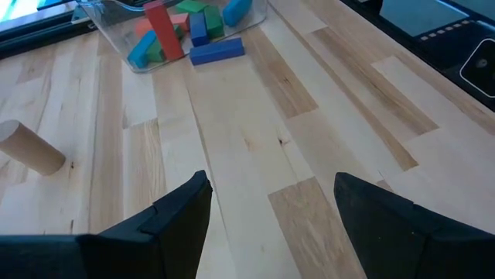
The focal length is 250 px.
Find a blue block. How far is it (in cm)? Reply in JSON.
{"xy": [224, 49], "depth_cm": 34.4}
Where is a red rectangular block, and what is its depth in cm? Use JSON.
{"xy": [164, 22], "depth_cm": 32.9}
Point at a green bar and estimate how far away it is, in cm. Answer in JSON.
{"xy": [212, 12], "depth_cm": 40.3}
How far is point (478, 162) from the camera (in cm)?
21.1
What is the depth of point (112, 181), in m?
0.257
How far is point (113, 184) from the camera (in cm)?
25.5
